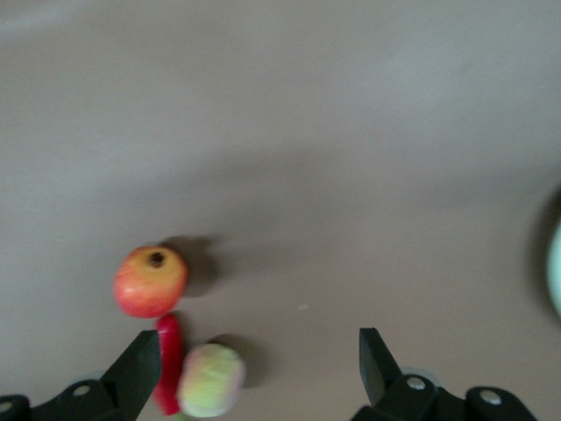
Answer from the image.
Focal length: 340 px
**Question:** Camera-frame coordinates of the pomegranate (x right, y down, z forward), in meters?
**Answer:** [-0.141, 0.075, 0.364]

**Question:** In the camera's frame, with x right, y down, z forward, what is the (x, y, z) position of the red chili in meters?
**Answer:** [-0.139, 0.171, 0.415]

